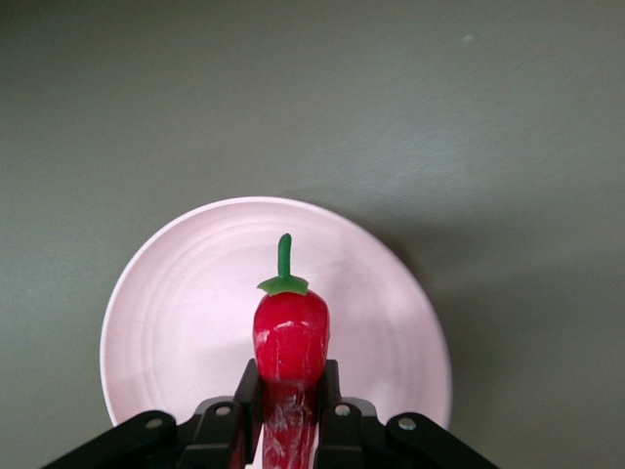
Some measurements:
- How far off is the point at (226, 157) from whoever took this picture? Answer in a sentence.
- Looking through the camera, the point at (226, 157) is about 8.9 inches away.
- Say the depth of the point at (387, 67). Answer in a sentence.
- In camera coordinates, the point at (387, 67) has a depth of 8.2 inches.
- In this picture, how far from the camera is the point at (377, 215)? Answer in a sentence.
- In this image, the depth of the point at (377, 215) is roughly 8.4 inches.
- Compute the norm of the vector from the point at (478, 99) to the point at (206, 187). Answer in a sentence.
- Measured point to point, the point at (478, 99) and the point at (206, 187) are 6.3 inches apart.
